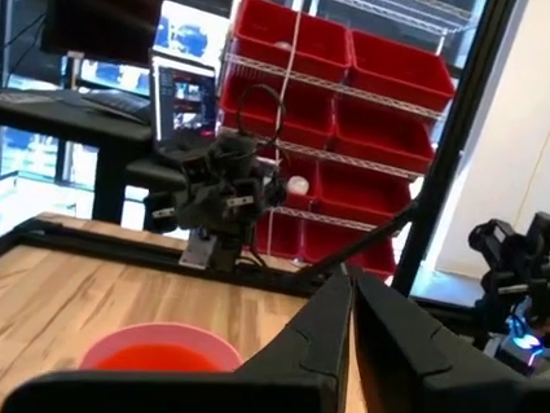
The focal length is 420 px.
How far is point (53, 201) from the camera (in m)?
3.14
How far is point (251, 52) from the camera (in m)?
2.02
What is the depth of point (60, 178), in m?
3.33
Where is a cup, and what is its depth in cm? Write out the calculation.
Position in the image: (146, 347)
Endpoints: (91, 346), (233, 346)
Apparent size = 233 − 91 = 142 px
Actual size ≈ 13.6 cm
Distance from the camera = focal length × actual size ÷ apparent size = 420 × 13.6 ÷ 142 = 40.2 cm
